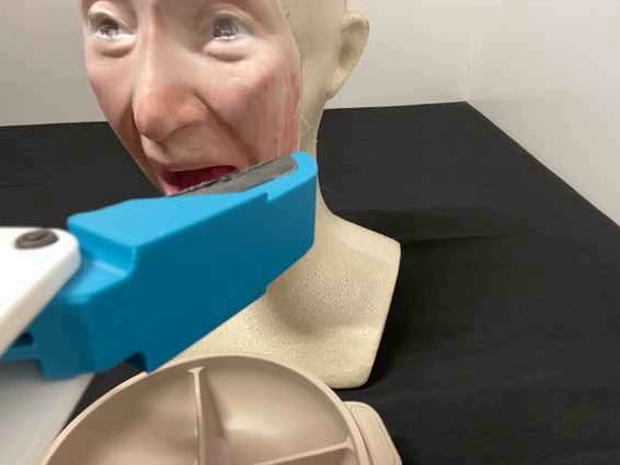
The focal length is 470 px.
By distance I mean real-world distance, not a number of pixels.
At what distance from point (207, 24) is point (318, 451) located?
0.736ft

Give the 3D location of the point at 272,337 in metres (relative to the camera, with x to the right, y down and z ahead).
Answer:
(-0.027, 0.077, 0.345)

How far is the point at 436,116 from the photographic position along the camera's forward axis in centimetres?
83.7

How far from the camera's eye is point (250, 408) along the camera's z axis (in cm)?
31.3

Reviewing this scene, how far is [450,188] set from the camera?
0.598m

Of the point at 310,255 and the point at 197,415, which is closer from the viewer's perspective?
the point at 197,415

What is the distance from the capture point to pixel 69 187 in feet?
2.190

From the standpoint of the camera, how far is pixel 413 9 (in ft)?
2.733

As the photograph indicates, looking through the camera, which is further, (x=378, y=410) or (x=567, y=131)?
(x=567, y=131)

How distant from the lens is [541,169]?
62.8 centimetres

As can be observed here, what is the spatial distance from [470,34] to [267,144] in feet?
2.419

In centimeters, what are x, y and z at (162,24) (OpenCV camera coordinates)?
(-6.5, -9.2, 21.5)

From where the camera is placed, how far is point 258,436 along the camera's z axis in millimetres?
305

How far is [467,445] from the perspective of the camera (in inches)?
11.78

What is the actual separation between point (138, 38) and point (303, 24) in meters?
0.082

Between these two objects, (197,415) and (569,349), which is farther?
(569,349)
